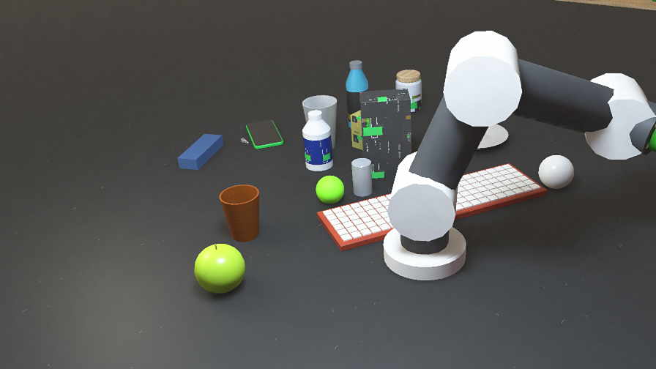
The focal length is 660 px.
From where the picture was taken, the box seen at column 386, row 129 is about 1.36 metres away.
From where the picture was taken, the keyboard seen at column 471, row 202 is about 1.27 metres away.
From where the picture was taken, the ball seen at column 556, row 171 is about 1.28 metres away.
From where the picture was taken, the cup seen at column 241, row 213 is about 1.20 metres away.
From where the picture was taken, the spot at pixel column 597, row 90 is about 1.03 metres away.
From where the picture was taken, the spot at pixel column 392, row 135 is about 1.37 metres away.
Between the spot at pixel column 332, row 89 and the spot at pixel column 502, row 332, the one lying at greater depth is the spot at pixel column 332, row 89.
As the crow flies, the spot at pixel column 502, row 128 to the keyboard seen at column 471, row 202 is 0.35 metres.
